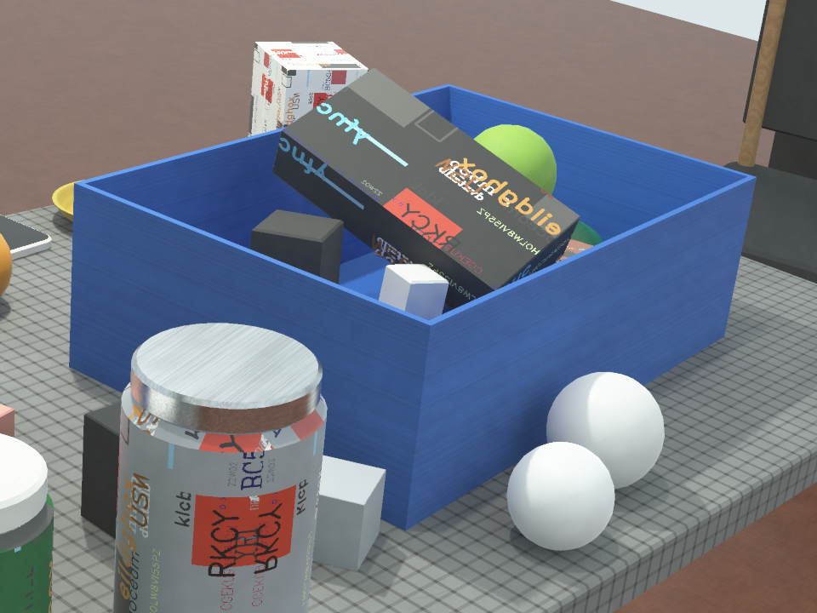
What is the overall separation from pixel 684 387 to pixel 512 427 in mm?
186

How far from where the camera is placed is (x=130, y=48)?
185.37 inches

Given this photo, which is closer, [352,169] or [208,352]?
[208,352]

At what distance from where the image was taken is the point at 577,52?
17.226ft

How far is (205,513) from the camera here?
25.83 inches

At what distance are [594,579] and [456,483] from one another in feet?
0.322

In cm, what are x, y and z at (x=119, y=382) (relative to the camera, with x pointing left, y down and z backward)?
(17.3, 4.6, -96.3)

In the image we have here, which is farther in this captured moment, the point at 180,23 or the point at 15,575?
the point at 180,23

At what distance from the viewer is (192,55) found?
4.704 meters

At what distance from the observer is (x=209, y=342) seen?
0.691 meters

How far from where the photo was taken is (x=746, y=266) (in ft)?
4.196

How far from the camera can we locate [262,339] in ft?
2.297

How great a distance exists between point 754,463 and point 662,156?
259mm

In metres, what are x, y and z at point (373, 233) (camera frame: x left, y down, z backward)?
(0.021, -0.044, -0.970)

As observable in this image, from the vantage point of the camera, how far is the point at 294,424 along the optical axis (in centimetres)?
66.3

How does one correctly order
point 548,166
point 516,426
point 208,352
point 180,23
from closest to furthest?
point 208,352 < point 516,426 < point 548,166 < point 180,23

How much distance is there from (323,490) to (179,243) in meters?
0.181

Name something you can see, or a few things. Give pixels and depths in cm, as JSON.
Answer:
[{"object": "jar", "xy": [219, 472], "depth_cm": 64.9}]
